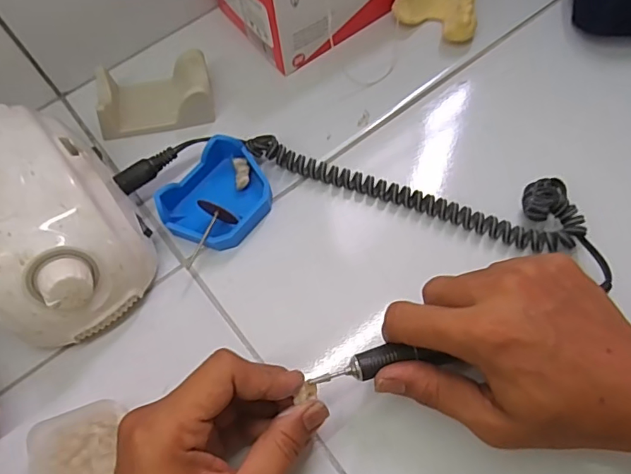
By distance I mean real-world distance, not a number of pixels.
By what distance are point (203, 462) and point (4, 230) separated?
0.17 metres

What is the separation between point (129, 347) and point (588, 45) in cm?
43.5

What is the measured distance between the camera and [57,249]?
11.22 inches

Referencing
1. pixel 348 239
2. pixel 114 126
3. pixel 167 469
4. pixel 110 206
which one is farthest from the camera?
pixel 114 126

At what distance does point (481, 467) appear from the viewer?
0.28m

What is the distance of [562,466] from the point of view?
26.7 cm

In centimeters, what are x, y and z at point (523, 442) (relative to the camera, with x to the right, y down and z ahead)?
(10.5, 10.4, 23.6)

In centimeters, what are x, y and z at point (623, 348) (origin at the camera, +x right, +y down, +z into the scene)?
(15.1, 5.5, 23.0)

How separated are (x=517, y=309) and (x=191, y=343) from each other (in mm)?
207

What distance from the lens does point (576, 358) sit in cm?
22.6

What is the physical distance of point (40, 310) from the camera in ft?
0.95

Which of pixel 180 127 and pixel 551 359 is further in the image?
pixel 180 127

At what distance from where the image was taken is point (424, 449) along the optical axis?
286mm

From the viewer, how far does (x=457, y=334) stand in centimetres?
23.6

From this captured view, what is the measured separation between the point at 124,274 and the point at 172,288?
0.04 metres

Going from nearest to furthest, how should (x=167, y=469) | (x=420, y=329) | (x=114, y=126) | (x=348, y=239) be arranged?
(x=167, y=469), (x=420, y=329), (x=348, y=239), (x=114, y=126)

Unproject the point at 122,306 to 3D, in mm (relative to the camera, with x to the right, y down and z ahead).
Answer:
(-127, 47, 321)

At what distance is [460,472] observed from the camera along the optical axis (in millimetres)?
279

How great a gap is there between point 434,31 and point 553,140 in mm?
155

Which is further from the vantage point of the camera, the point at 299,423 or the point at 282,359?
the point at 282,359

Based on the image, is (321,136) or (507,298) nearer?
(507,298)

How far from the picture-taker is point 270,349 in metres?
0.32

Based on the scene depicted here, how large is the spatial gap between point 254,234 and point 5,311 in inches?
6.34
